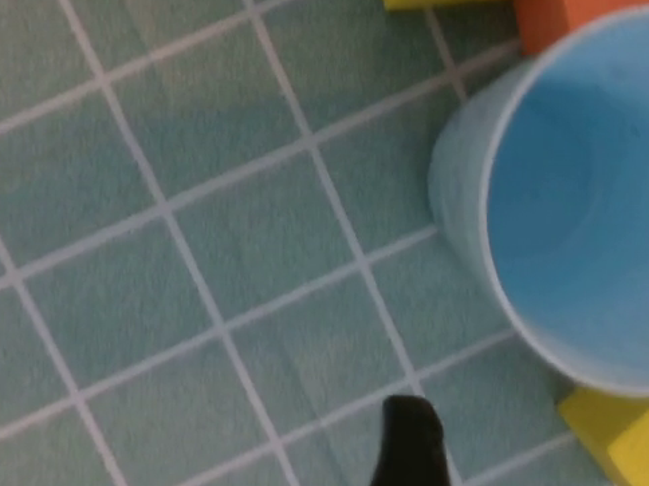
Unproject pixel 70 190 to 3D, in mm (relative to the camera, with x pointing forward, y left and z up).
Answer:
(236, 74, 15)

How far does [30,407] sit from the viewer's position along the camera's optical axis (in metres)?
0.24

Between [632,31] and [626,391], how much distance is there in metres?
0.08

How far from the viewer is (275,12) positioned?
0.788 ft

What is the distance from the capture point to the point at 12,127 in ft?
0.77

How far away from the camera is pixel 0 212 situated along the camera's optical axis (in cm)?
23.4

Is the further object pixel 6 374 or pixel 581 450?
pixel 581 450

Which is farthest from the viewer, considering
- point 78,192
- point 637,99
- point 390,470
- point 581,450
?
point 581,450

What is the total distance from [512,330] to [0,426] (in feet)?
0.52

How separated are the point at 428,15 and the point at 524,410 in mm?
126

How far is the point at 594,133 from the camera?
0.807 feet

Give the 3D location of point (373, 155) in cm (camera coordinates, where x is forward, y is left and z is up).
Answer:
(24.7, -1.5, 2.6)

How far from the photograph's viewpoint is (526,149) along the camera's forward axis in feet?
0.83

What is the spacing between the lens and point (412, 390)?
25.5 centimetres

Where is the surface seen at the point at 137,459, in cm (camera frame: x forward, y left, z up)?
(24.5, 5.6, -6.6)

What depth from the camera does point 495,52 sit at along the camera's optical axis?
0.817 ft

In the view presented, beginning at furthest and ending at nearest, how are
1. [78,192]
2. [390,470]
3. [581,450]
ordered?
[581,450] > [78,192] > [390,470]

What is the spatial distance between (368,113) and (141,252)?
0.08 meters

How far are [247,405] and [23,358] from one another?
6.7 cm

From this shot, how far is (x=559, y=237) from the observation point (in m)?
0.26

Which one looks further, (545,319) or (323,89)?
(323,89)

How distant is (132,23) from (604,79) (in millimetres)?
131
